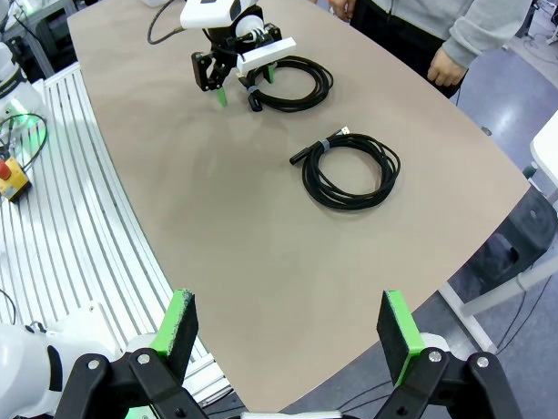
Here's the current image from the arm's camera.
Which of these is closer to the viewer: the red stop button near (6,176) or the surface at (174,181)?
surface at (174,181)
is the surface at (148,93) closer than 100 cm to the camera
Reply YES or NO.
YES.
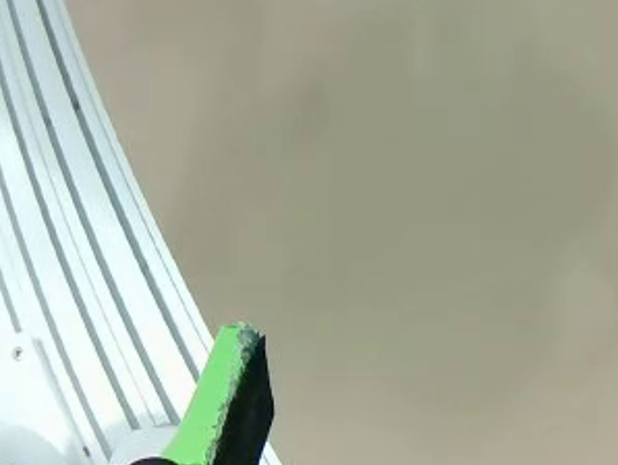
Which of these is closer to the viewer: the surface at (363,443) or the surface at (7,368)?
surface at (363,443)
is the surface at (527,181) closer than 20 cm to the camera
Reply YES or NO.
NO.
